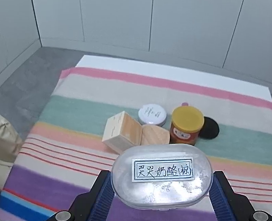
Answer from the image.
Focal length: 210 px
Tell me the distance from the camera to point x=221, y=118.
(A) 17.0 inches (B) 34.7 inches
A
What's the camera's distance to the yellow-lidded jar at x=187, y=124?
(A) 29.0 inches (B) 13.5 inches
B
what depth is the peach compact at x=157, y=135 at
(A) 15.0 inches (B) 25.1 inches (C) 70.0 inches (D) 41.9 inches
A
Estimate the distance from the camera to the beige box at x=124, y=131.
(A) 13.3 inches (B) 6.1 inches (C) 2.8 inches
A
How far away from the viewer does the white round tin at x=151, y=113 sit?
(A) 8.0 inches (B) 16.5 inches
B
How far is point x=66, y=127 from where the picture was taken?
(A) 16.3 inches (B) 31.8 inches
A
